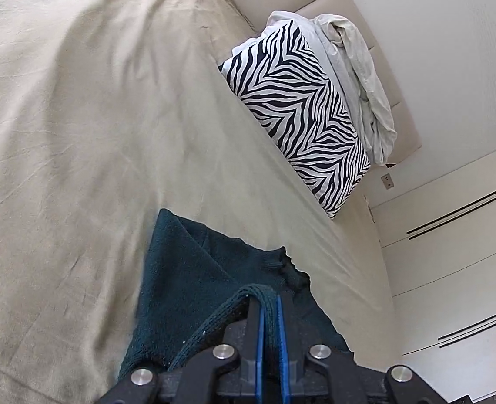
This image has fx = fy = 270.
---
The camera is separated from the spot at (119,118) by twenty-nine centimetres.
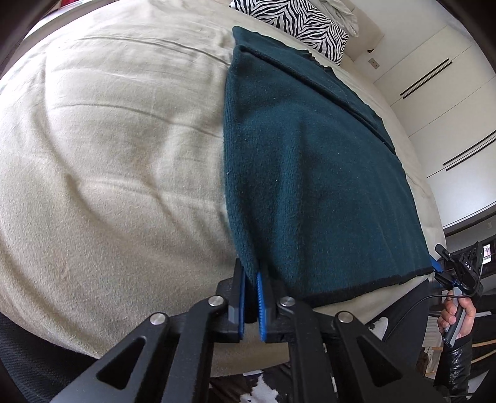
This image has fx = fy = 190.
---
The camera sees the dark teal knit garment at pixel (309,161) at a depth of seventeen centimetres.
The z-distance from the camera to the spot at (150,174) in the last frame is eleven centimetres.
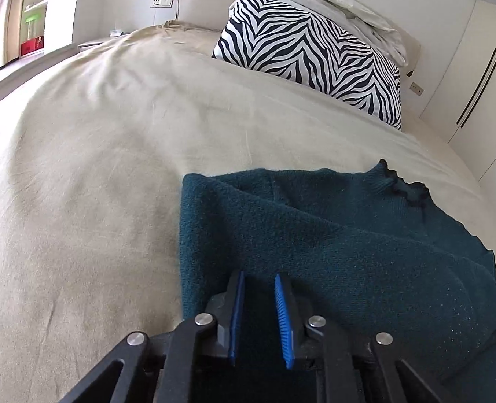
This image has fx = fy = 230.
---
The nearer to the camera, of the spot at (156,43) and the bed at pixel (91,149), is the bed at pixel (91,149).
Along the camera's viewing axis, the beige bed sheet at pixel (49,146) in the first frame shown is nineteen centimetres out.
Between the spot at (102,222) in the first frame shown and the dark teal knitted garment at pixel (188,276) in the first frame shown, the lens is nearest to the spot at (102,222) in the first frame shown.
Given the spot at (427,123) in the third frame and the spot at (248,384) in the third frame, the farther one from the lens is the spot at (427,123) in the third frame.
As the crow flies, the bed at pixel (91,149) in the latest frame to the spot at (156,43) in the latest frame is fifty-eight centimetres.
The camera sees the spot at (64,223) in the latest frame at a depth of ten centimetres.
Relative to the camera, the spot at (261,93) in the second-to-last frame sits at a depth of nineteen centimetres.
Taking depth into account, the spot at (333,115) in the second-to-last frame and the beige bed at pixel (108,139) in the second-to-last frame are thirty centimetres apart.
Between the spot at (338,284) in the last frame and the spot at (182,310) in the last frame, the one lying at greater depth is the spot at (338,284) in the last frame.
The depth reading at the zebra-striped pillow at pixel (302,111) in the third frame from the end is seventy-one centimetres.
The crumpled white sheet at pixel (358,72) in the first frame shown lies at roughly eighty centimetres from the camera.
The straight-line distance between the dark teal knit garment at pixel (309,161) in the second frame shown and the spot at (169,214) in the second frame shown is fourteen centimetres.
